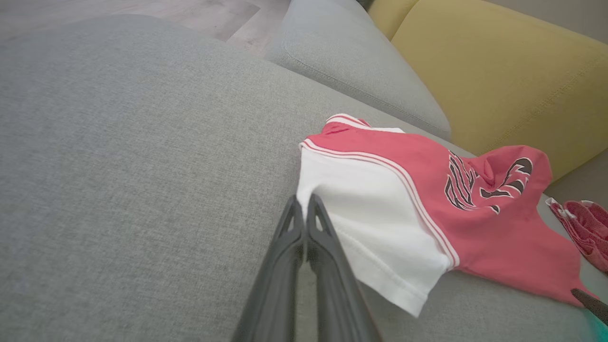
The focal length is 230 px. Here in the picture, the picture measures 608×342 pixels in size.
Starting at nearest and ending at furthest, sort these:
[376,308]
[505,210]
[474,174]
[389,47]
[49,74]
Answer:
[376,308] < [49,74] < [505,210] < [474,174] < [389,47]

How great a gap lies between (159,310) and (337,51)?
648mm

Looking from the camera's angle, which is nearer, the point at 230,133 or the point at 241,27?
the point at 230,133

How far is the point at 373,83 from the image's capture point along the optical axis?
0.580 m

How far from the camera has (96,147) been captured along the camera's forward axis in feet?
0.487

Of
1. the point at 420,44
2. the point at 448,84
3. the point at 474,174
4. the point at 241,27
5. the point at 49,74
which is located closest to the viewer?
the point at 49,74

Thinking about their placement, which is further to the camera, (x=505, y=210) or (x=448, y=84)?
(x=448, y=84)

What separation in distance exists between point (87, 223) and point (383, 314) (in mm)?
187

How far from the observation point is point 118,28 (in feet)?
0.867

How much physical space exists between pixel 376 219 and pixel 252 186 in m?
0.092

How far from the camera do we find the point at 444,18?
3.175 feet

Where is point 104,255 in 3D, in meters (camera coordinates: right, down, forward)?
(-0.104, 0.039, 0.117)

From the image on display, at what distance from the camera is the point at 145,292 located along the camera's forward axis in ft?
0.376

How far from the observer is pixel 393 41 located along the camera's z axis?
135.3cm

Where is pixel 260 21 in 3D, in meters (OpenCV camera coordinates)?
(-0.325, -1.192, 1.695)

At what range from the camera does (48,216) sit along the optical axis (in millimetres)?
116

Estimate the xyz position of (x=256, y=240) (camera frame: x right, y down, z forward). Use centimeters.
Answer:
(-3.1, 3.8, 15.2)

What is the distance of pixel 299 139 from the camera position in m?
0.233

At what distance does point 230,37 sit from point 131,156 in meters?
1.405

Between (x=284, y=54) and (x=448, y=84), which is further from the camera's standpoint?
(x=448, y=84)

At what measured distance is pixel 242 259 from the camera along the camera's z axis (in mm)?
141

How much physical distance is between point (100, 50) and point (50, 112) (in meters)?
0.110

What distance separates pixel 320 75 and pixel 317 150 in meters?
0.429
